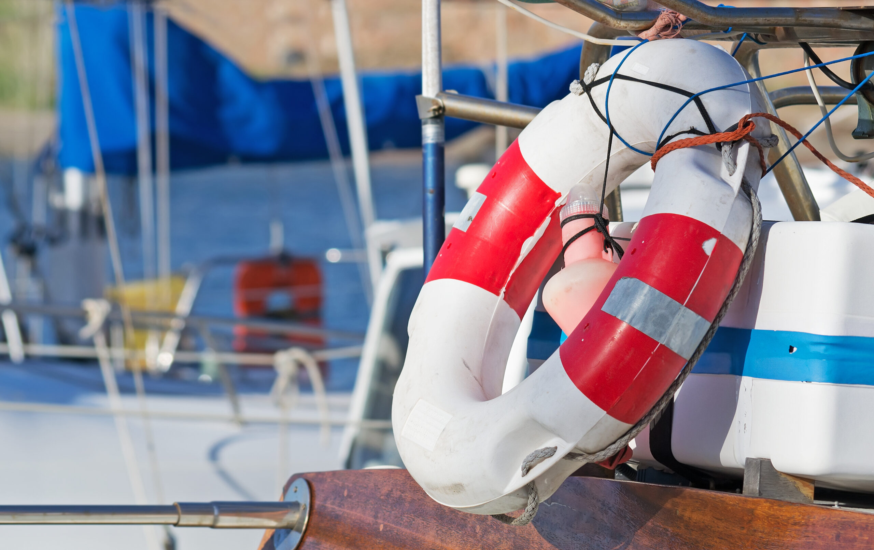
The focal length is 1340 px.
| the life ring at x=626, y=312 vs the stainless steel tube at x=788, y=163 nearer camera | The life ring |
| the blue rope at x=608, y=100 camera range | 6 feet |
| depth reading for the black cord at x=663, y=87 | 6 feet |
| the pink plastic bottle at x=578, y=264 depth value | 6 feet |
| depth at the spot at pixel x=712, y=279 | 5 feet |
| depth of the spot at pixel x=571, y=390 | 5 feet |
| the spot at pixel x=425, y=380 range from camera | 6 feet |
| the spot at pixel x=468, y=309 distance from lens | 6 feet |
